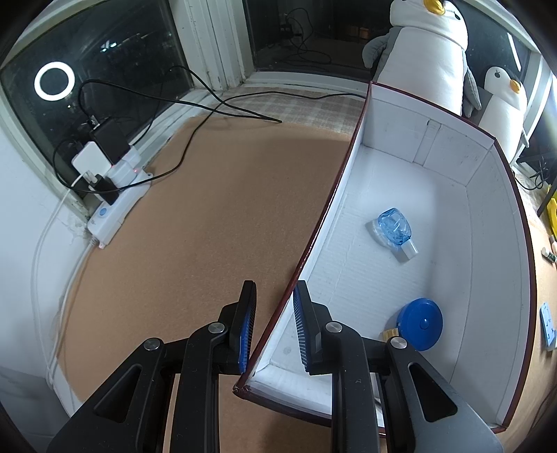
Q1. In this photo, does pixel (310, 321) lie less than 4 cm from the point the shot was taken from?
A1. No

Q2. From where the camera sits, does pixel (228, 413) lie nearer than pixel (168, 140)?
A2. Yes

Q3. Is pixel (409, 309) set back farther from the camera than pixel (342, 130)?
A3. No

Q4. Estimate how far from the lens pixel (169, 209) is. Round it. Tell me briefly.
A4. Looks like 26 cm.

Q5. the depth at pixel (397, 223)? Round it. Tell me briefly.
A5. 20 cm, roughly.

